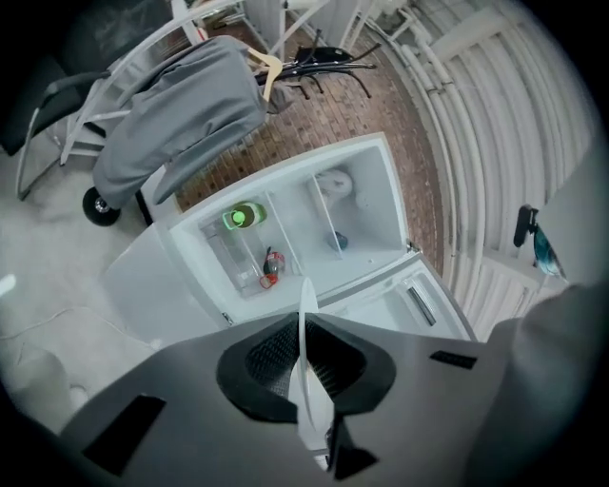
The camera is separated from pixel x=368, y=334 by 62 mm.
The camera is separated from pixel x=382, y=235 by 625 mm.
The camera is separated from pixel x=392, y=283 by 400 mm.
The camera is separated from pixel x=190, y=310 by 399 mm.
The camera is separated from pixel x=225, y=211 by 473 mm.
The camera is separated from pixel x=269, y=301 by 576 mm.
